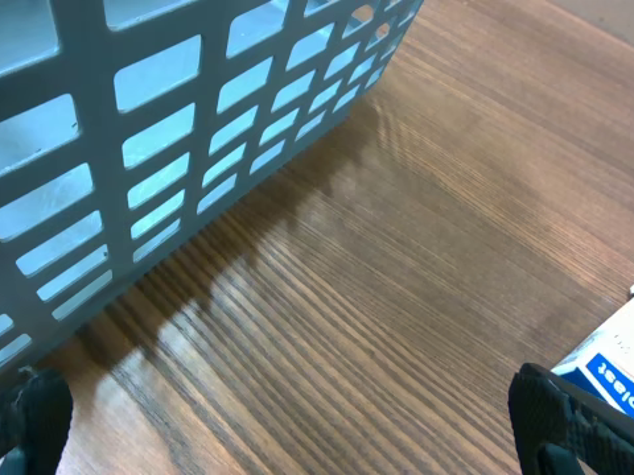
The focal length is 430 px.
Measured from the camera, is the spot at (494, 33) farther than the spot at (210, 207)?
Yep
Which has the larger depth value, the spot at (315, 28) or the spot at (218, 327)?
The spot at (218, 327)
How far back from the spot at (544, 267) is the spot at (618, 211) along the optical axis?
1.9 inches
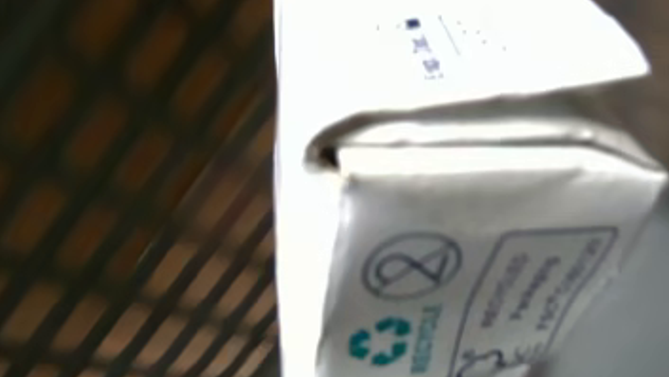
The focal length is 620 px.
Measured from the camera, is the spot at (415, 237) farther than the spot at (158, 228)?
Nope
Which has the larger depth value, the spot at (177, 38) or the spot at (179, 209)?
The spot at (179, 209)
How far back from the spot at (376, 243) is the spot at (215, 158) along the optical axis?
8.5 inches
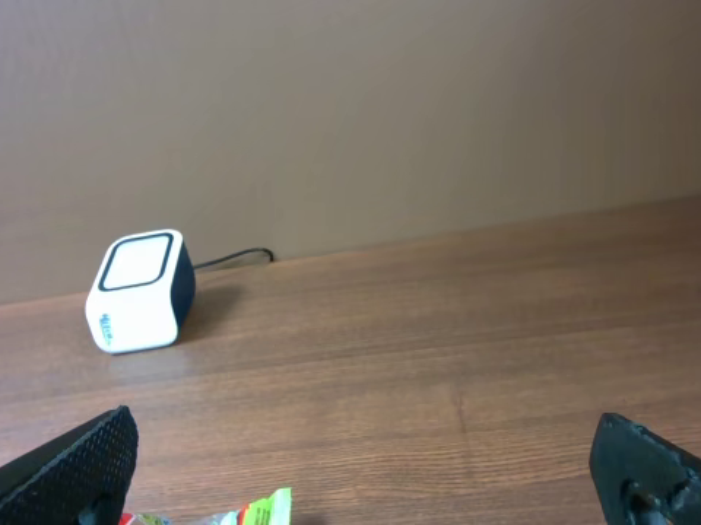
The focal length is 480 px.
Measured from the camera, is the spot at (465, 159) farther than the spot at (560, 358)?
Yep
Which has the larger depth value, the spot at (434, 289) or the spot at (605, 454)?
The spot at (434, 289)
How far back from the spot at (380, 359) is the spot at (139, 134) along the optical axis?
6.2 inches
